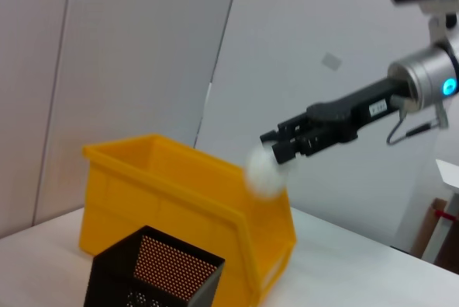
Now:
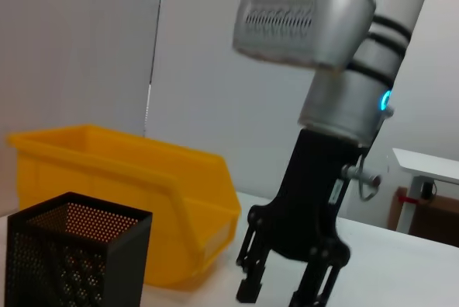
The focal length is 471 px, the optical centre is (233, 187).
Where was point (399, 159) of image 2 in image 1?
[443, 174]
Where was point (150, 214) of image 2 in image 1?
[224, 260]
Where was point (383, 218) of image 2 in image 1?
[415, 227]
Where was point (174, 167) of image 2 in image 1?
[235, 189]
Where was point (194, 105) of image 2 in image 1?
[253, 112]
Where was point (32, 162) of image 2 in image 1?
[104, 176]
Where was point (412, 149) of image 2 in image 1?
[456, 162]
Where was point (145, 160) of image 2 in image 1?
[207, 178]
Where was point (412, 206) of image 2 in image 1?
[448, 222]
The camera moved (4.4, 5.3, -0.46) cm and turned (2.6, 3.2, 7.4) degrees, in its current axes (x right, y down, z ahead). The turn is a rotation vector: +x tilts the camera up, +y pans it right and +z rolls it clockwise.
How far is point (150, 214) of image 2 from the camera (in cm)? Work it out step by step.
Match in image 1: (224, 260)
Lens distortion: small
Corrected for the turn = (224, 260) rotated by (-2.6, -3.2, -7.4) degrees = (208, 284)
Disparity in y = 284 - 214 = 70 px
Pixels from centre = 284 - 187 = 97 px
Depth = (focal length * move down - pixels from centre * move ahead) / disparity = (471 * 5.3 - 97 * (-0.46)) / 70 = (2496.3 - (-44.62)) / 70 = 2540.92 / 70 = 36.3 cm
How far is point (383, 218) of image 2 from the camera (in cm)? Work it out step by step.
Match in image 1: (415, 227)
Lens distortion: small
Corrected for the turn = (415, 227) rotated by (-2.6, -3.2, -7.4) degrees = (391, 226)
Disparity in x = 391 - 383 = 8 px, too small to triangulate
Estimated depth: about 280.2 cm
